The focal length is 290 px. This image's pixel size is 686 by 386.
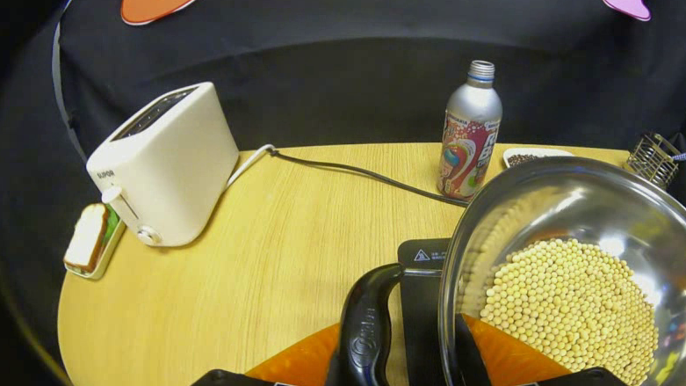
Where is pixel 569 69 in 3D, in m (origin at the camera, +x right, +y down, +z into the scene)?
(0.437, -0.305, 0.382)

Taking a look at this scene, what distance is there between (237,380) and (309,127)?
51.9 centimetres

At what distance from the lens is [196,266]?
11.61 inches

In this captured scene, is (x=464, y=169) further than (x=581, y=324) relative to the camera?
Yes

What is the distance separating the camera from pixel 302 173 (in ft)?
1.319

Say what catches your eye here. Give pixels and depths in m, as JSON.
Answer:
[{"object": "cooktop", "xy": [422, 303], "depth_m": 0.205}, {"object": "pot", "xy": [588, 277], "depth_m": 0.156}]

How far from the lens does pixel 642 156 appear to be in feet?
0.852

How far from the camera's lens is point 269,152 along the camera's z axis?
456 mm

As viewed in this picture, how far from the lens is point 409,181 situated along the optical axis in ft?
1.187

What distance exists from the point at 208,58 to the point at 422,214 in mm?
509

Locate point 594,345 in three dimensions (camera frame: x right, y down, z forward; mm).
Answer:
(171, 129, 111)

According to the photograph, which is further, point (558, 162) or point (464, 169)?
point (464, 169)

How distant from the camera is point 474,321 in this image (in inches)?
4.74

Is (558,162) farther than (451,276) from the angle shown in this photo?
Yes

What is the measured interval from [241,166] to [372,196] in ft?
0.723

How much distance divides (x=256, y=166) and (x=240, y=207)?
0.316 feet

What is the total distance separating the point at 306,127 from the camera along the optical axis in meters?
0.545

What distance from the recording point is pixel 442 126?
52.3 cm
